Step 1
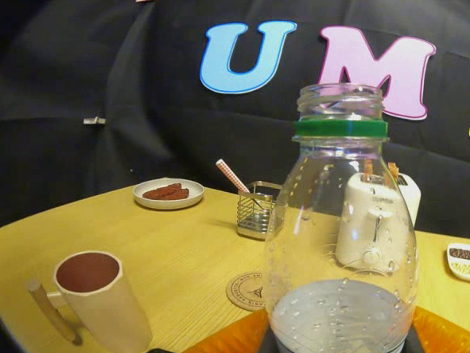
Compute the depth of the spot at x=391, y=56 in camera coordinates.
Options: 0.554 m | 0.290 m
0.554 m
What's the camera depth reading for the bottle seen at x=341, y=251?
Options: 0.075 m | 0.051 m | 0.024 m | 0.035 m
0.075 m
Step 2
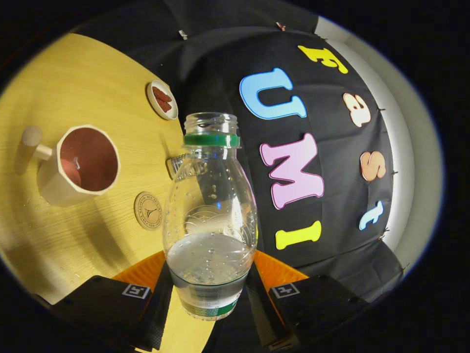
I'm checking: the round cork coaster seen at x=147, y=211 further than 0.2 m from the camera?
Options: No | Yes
Yes
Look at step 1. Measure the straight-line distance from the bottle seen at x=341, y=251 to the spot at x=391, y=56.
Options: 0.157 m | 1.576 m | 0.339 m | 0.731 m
0.731 m
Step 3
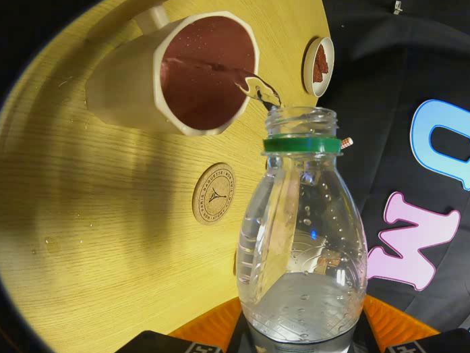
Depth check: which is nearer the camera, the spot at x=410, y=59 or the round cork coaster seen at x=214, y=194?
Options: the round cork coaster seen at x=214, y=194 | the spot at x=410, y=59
the round cork coaster seen at x=214, y=194
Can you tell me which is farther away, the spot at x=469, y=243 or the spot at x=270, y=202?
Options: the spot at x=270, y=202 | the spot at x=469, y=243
the spot at x=469, y=243
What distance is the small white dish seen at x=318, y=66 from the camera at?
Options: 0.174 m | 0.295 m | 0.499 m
0.499 m
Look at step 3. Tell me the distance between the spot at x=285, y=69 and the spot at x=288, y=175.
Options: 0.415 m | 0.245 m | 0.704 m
0.415 m
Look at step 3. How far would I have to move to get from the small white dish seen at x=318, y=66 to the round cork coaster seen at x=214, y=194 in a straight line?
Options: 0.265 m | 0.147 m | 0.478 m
0.478 m
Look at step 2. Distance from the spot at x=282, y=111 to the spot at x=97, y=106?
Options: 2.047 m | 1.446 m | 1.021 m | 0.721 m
0.721 m
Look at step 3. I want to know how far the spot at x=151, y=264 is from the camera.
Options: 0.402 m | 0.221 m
0.221 m
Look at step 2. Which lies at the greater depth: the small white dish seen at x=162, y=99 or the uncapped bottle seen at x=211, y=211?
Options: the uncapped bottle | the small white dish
the small white dish
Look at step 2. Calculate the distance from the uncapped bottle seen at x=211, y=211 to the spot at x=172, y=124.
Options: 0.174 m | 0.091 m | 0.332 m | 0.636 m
0.636 m
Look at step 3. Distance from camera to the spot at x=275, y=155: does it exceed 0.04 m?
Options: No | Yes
Yes
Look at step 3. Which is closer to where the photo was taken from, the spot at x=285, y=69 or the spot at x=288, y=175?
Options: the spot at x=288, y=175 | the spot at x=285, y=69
the spot at x=288, y=175
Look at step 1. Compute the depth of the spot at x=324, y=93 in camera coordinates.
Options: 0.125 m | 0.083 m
0.083 m
